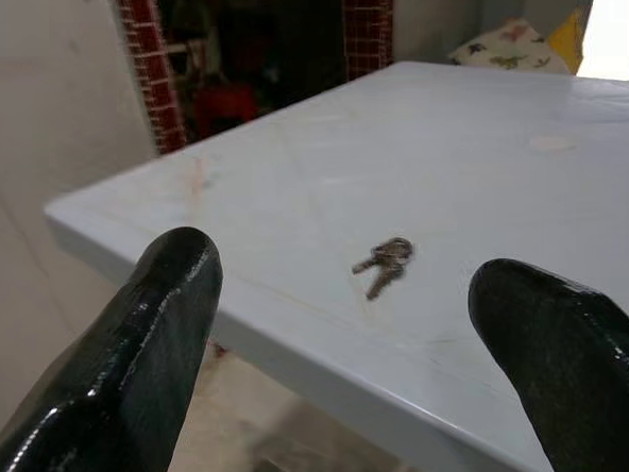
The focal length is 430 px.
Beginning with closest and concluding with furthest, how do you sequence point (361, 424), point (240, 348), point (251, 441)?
point (361, 424), point (240, 348), point (251, 441)

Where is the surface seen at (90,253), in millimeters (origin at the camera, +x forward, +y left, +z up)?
(390, 199, -16)

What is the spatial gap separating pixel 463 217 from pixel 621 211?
12.4 centimetres

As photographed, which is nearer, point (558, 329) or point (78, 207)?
point (558, 329)

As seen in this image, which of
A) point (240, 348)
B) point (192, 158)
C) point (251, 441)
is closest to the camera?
point (240, 348)

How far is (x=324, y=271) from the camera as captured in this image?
0.304m

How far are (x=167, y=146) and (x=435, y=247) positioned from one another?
2.480ft

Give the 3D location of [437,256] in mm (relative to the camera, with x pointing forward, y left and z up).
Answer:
(305, -87, -15)

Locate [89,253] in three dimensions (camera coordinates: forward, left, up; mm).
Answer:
(392, 201, -16)

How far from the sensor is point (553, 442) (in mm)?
76

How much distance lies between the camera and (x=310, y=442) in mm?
949

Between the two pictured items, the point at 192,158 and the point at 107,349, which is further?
the point at 192,158

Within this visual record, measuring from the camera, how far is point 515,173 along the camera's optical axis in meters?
0.418

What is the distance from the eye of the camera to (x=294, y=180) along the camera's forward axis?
0.448 metres

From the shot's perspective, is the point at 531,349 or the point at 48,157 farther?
the point at 48,157

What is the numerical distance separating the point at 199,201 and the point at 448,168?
0.825 ft

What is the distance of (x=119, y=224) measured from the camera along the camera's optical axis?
1.316 feet

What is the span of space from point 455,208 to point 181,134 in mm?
735

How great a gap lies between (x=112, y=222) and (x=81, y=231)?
0.027m

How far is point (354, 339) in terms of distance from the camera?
24.6cm

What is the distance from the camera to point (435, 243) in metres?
0.319

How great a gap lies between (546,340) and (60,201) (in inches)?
19.72

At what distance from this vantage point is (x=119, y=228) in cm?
39.5
